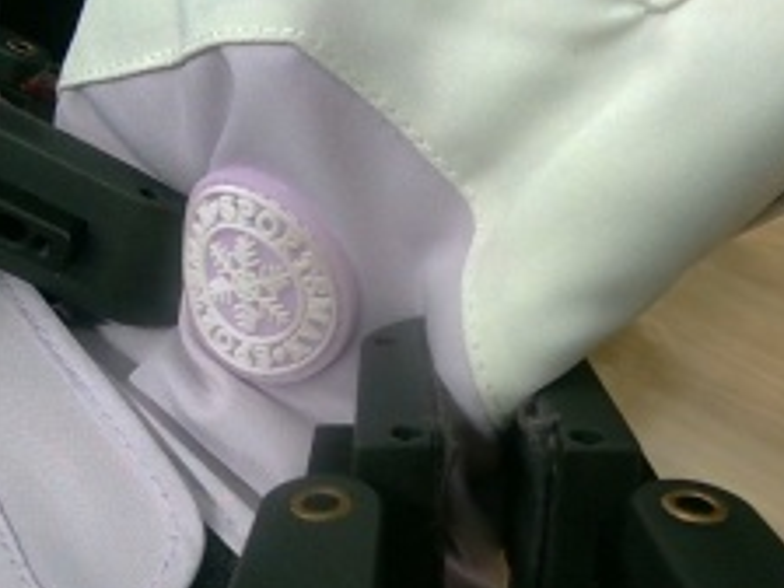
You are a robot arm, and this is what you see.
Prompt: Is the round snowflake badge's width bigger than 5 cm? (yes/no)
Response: No

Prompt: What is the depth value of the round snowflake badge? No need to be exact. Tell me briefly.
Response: Approximately 10 cm.

